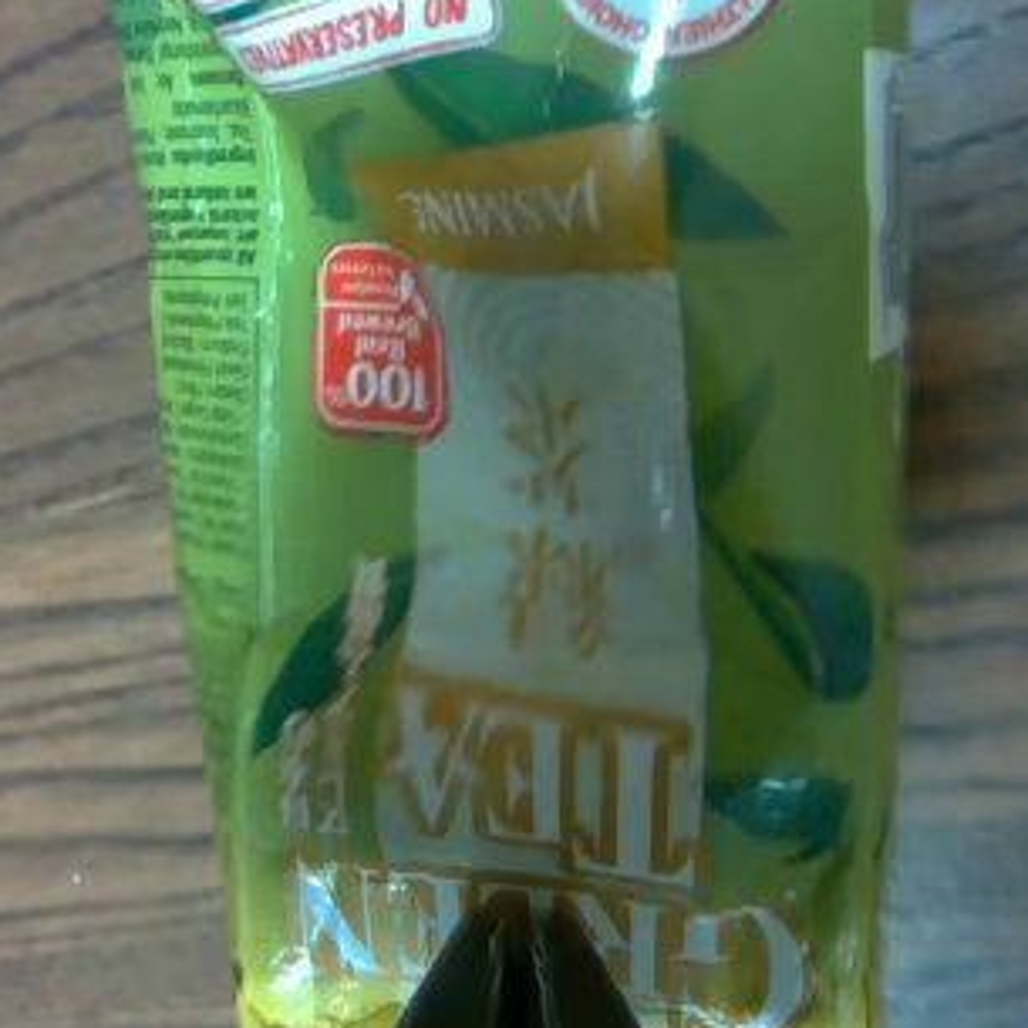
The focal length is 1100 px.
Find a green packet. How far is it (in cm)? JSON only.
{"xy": [520, 183], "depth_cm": 8.1}
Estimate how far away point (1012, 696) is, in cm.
11.9
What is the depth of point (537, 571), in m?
0.086
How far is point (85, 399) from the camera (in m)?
0.128
